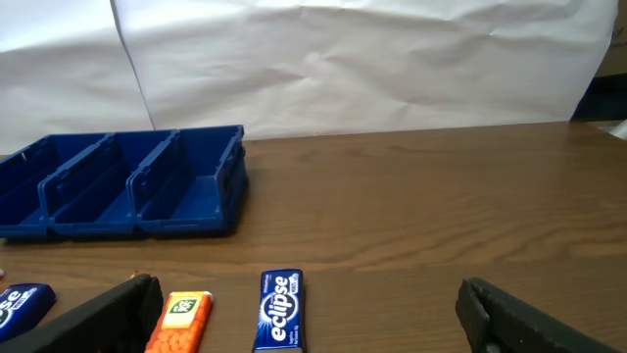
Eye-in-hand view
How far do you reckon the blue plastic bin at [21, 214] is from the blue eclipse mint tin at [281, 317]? The distance is about 39.8 cm.
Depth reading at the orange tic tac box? Close to 25.8 cm.
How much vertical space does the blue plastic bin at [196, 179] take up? Its top is 8.1 cm up.
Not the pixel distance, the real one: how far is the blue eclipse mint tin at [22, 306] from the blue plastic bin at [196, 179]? ~25.3 cm
